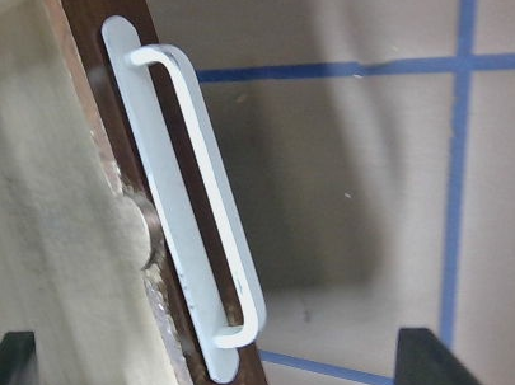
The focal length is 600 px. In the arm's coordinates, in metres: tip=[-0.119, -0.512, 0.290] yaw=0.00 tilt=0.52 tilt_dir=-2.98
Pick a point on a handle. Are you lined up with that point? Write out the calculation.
Handle: pixel (131, 57)
Where the gripper would land: (406, 147)
Gap right in the picture ≈ -0.112 m
Gap up in the picture ≈ 0.065 m
Picture right, in the arm's axes = (cos(yaw), sin(yaw)) = (cos(0.00), sin(0.00)) = (1.000, 0.000)
Picture up, in the arm's axes = (-sin(yaw), cos(yaw)) = (0.000, 1.000)
Move = gap right × picture right + gap up × picture up = -0.112 × (1.000, 0.000) + 0.065 × (0.000, 1.000) = (-0.112, 0.065) m
Goal = tip + move = (-0.119, -0.512) + (-0.112, 0.065) = (-0.231, -0.447) m
Length of the move = √((-0.112)² + 0.065²) = 0.129 m
Lined up (within 0.02 m)? 0.129 ≥ 0.02, so no
